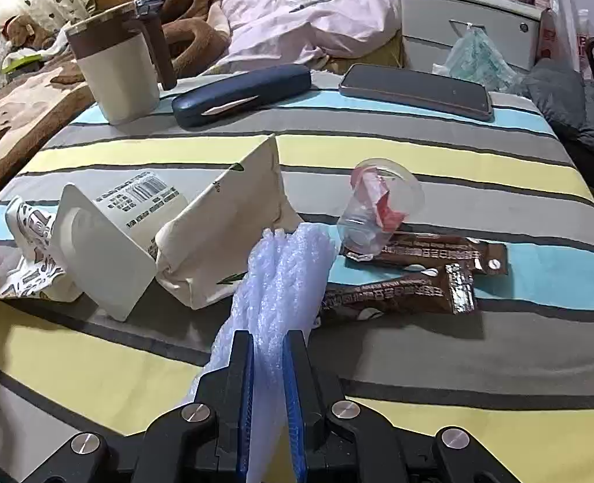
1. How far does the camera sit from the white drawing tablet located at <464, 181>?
I can't spot any white drawing tablet.
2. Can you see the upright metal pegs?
no
3. Where in the image can you see a dark tablet?
<415, 90>
